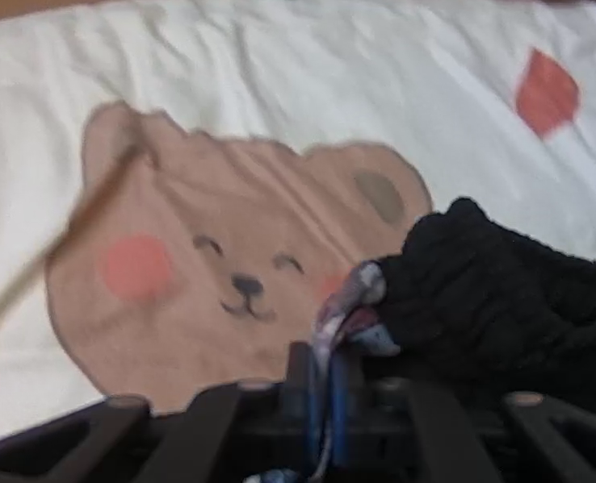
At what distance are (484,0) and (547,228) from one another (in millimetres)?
190

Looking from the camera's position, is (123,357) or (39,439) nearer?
(39,439)

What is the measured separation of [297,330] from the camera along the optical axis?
0.29 m

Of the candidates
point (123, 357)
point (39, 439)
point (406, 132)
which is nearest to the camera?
point (39, 439)

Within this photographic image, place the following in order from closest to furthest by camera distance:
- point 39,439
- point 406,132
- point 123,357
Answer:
point 39,439 → point 123,357 → point 406,132

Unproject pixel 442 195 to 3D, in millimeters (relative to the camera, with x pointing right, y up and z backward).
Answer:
(81, 25, -333)

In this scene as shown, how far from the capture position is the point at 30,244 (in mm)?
283

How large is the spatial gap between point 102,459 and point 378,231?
253mm

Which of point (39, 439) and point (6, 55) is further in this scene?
point (6, 55)

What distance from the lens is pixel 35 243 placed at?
0.28 m

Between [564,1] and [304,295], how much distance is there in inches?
14.28

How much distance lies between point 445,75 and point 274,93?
0.11m

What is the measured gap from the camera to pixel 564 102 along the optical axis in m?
0.38

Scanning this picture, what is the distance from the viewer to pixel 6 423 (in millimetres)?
247

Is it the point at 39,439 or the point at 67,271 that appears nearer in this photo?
the point at 39,439

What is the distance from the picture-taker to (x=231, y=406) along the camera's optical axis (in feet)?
0.31

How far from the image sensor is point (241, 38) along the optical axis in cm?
36.4

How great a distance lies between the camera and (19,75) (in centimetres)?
33.0

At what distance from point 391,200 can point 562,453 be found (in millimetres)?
259

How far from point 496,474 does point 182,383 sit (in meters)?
0.22

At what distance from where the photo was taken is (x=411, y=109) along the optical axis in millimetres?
358

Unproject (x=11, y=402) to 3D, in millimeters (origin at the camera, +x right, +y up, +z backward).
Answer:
(-132, -76, -252)

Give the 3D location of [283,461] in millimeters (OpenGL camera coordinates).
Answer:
(-3, -37, -97)
